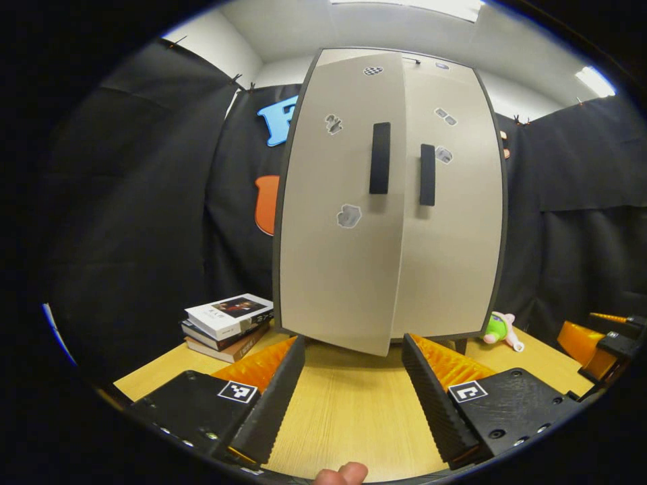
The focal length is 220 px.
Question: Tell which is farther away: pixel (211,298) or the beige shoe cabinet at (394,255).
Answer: pixel (211,298)

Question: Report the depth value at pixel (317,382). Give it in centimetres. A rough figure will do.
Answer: 41 cm

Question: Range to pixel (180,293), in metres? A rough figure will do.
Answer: 0.78 m

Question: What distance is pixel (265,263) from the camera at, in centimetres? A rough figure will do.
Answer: 93 cm

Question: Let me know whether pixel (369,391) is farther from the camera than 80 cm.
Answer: no

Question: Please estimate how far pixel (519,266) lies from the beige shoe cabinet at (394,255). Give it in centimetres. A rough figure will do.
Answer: 98 cm

